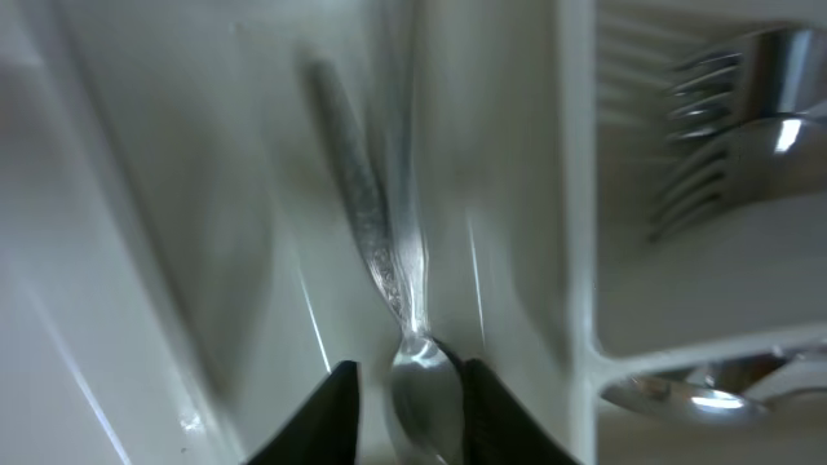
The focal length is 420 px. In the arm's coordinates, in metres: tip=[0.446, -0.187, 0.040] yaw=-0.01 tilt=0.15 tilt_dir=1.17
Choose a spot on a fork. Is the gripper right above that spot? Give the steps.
Fork: pixel (756, 76)
Going straight down, the gripper lands at: (406, 320)
Error right in the picture ≈ 0.095 m
Error up in the picture ≈ 0.068 m
Picture right, in the arm's axes = (cos(yaw), sin(yaw)) = (cos(-0.01), sin(-0.01)) = (1.000, -0.010)
Picture up, in the arm's axes = (-sin(yaw), cos(yaw)) = (0.010, 1.000)
Move = error right × picture right + error up × picture up = 0.095 × (1.000, -0.010) + 0.068 × (0.010, 1.000) = (0.096, 0.067) m
Goal = tip + move = (0.446, -0.187) + (0.096, 0.067) = (0.542, -0.120) m
Distance to move = √(0.096² + 0.067²) = 0.117 m
Lined up (within 0.02 m)? 0.117 ≥ 0.02, so no
